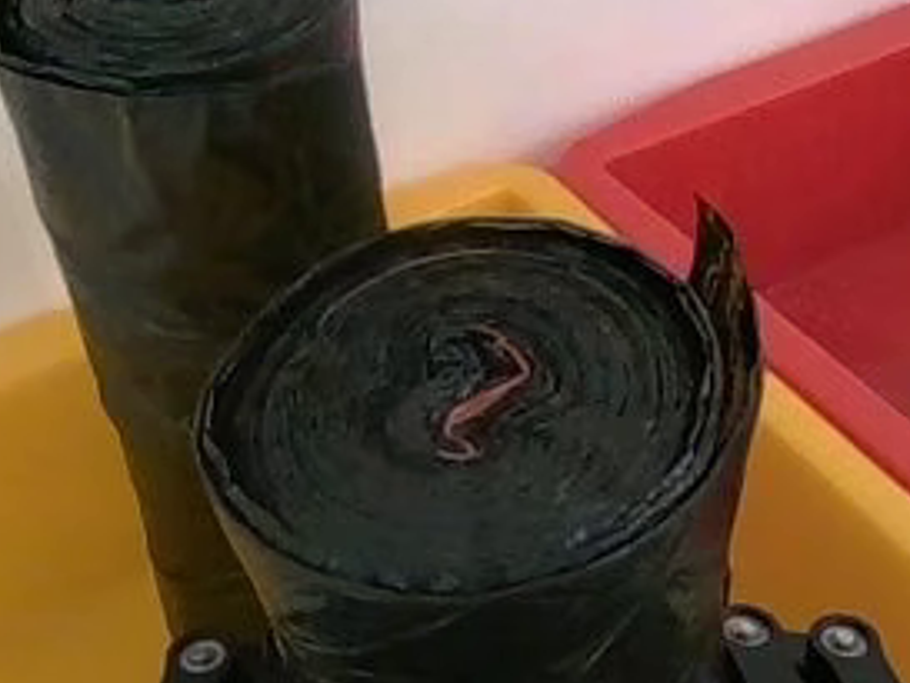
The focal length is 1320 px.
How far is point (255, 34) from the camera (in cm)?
14.8
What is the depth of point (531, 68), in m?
0.29
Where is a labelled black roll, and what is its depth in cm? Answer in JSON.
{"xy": [475, 438], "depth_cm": 11.0}
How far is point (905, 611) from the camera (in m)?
0.21
